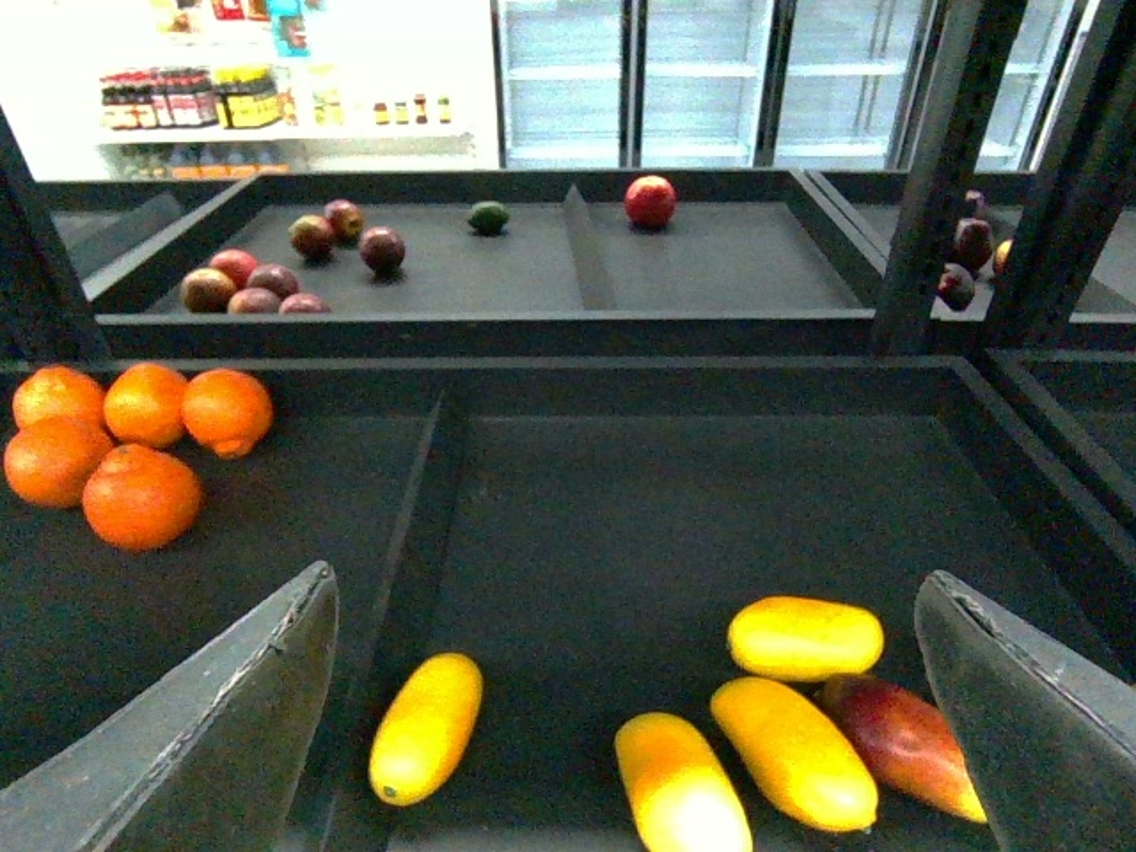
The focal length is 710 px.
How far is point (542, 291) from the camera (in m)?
1.160
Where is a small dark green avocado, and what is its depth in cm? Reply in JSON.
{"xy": [487, 215], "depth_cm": 139.0}
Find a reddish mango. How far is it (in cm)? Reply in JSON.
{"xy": [904, 741], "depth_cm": 45.9}
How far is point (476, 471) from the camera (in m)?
0.789
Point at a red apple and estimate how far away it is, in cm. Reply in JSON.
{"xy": [652, 201], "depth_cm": 138.6}
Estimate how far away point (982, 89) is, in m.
0.684
